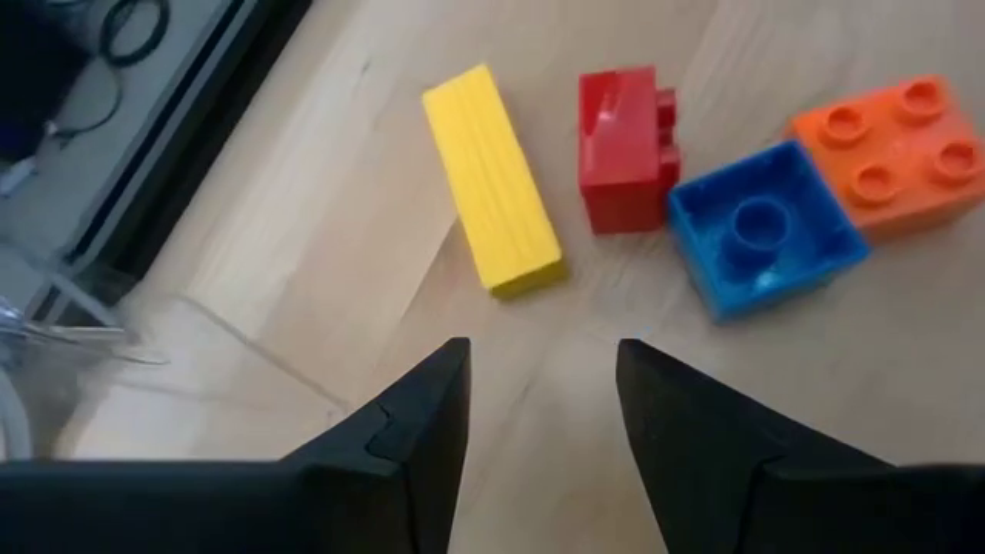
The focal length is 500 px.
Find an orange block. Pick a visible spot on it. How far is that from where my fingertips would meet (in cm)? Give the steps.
Where the fingertips would meet: pixel (542, 369), depth: about 11.0 cm
Orange block: pixel (891, 146), depth: about 10.7 cm
Ahead = object depth - fingertip depth = 10.7 - 11.0 = -0.3 cm
Right of the fingertips: about 7.6 cm
Down from the fingertips: about -4.8 cm
Straight-line distance = sqrt(ahead^2 + right^2 + down^2) = sqrt((-0.3)^2 + 7.6^2 + (-4.8)^2) = 9.0 cm
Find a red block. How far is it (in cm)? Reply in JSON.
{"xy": [625, 151], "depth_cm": 11.4}
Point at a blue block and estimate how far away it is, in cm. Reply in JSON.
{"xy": [764, 245], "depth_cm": 11.1}
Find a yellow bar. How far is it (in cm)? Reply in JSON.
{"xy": [493, 182], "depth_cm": 13.9}
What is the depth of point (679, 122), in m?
0.142
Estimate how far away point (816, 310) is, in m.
0.119
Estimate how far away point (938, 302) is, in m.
0.113
